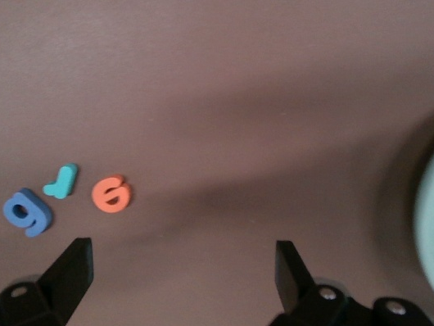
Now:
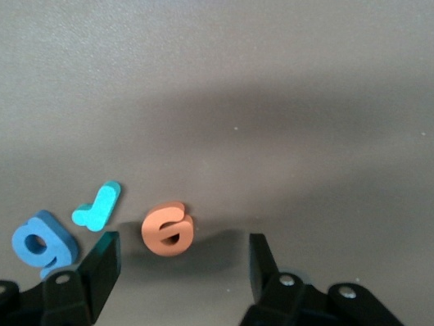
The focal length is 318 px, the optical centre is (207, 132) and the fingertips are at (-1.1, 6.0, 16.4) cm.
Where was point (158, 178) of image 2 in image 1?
[102, 159]
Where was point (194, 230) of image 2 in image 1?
[130, 193]
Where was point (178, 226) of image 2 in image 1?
[117, 191]
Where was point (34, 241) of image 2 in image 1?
[19, 209]
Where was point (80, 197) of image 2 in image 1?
[49, 176]
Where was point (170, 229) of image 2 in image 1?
[112, 193]
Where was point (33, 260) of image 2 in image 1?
[19, 223]
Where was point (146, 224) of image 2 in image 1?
[94, 190]
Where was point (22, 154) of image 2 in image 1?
[5, 149]
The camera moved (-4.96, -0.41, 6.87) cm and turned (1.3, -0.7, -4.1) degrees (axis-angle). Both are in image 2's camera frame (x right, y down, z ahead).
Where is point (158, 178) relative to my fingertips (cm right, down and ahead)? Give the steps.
Match in image 1: (102, 159)
Lens distortion: small
Without the rotation = (102, 159) rotated by (-1.3, 0.7, 4.1) degrees = (104, 159)
Shift in x = 104 - 158 = -54 px
Pixels from centre = 104 - 207 = -103 px
Depth = (focal length * move right - pixels from centre * move ahead) / shift = (318 * (-4.96) - (-103) * 6.87) / (-54) = (-1577.28 - (-707.61)) / (-54) = -869.67 / (-54) = 16.1 cm
Right of the camera = (x - centre x) * depth / focal length = (158 - 207) * 16.1 / 318 = -2.5 cm
Down from the camera = (y - centre y) * depth / focal length = (178 - 132) * 16.1 / 318 = 2.3 cm
Offset = (right, down, depth) - fingertips = (-2.5, 2.3, 16.1) - (-1.1, 6.0, 16.4) = (-1.4, -3.7, -0.3) cm
Would closing now pinch that exact spot? no
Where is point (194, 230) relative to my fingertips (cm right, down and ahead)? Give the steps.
Match in image 1: (130, 193)
Lens distortion: small
Without the rotation = (130, 193) rotated by (-1.3, 0.7, 4.1) degrees = (129, 195)
Shift in x = 129 - 194 = -65 px
Pixels from centre = 129 - 207 = -78 px
Depth = (focal length * move right - pixels from centre * move ahead) / shift = (318 * (-4.96) - (-78) * 6.87) / (-65) = (-1577.28 - (-535.86)) / (-65) = -1041.42 / (-65) = 16.0 cm
Right of the camera = (x - centre x) * depth / focal length = (194 - 207) * 16.0 / 318 = -0.7 cm
Down from the camera = (y - centre y) * depth / focal length = (230 - 132) * 16.0 / 318 = 4.9 cm
Offset = (right, down, depth) - fingertips = (-0.7, 4.9, 16.0) - (-1.1, 6.0, 16.4) = (0.4, -1.1, -0.4) cm
Would closing now pinch that exact spot? maybe
